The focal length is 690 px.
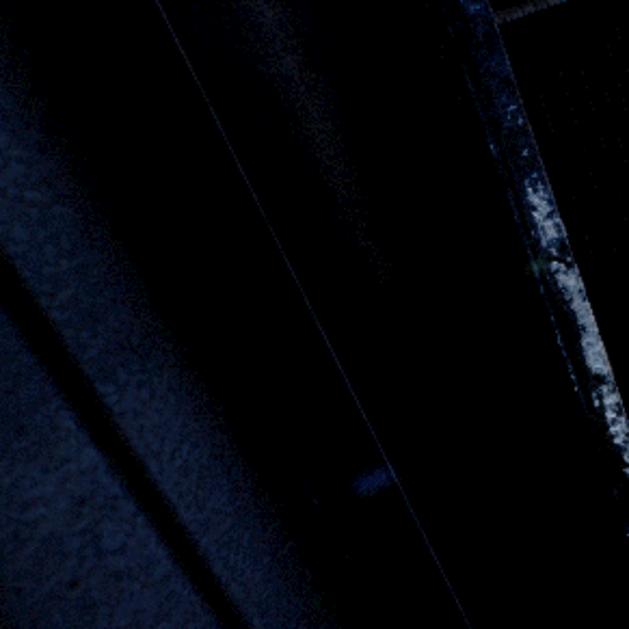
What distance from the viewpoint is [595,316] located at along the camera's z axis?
3.79m

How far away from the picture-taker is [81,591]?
1.46 meters

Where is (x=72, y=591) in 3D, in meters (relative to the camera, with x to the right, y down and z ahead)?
(-0.45, 0.55, 1.45)

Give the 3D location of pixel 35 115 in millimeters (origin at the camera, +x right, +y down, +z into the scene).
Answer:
(-544, -402, 1626)

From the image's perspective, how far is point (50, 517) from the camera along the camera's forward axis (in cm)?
145

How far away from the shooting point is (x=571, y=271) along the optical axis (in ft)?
10.9

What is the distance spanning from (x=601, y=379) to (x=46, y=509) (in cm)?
290

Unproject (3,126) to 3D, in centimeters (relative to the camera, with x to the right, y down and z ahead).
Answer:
(-58, -36, 157)

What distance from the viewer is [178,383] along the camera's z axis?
1.74 metres

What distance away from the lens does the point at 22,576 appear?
1.39 metres

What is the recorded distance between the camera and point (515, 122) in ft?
10.4

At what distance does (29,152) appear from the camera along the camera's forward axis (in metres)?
1.60

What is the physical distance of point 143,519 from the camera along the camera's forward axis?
159cm
